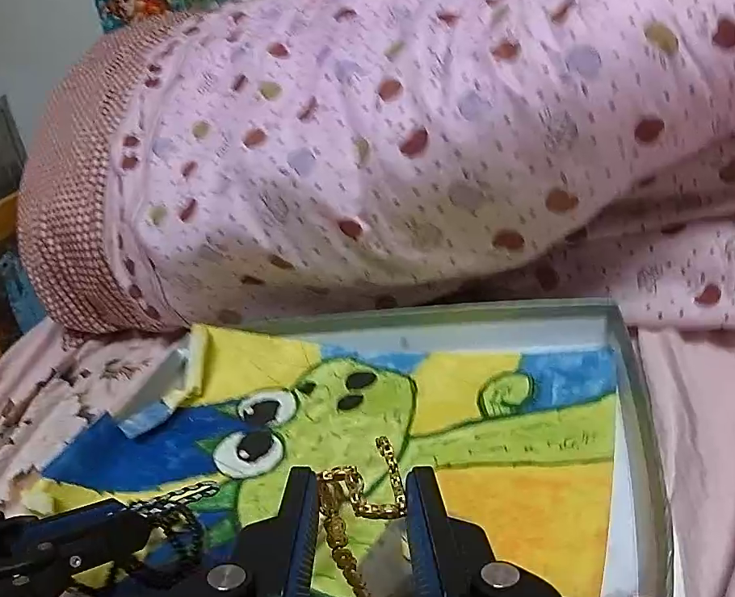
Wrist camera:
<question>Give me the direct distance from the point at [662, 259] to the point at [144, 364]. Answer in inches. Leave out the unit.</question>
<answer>18.7</answer>
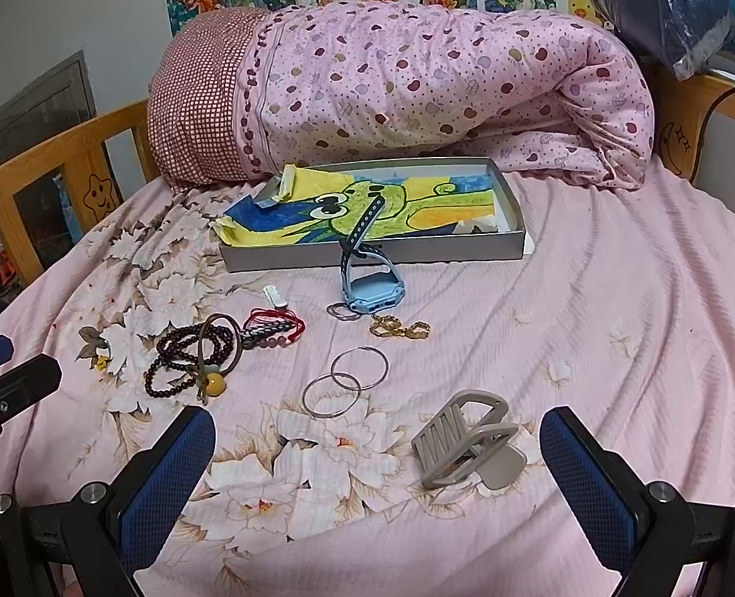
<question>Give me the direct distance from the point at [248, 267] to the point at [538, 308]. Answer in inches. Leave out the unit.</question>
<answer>12.6</answer>
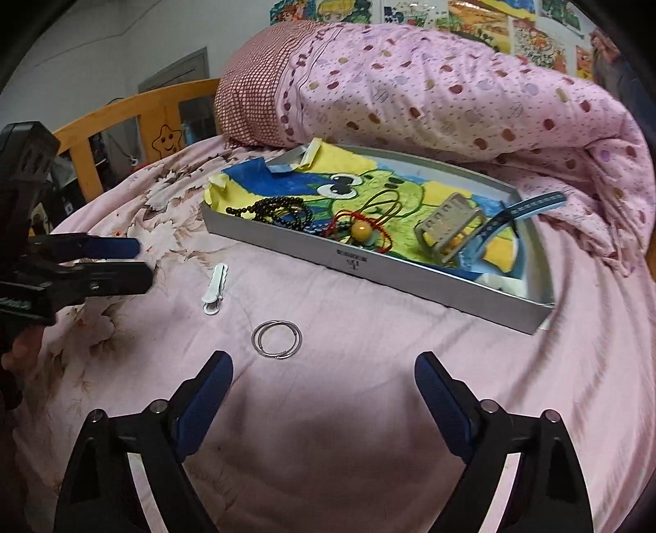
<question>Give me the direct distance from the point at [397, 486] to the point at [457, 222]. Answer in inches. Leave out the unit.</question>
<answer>7.0</answer>
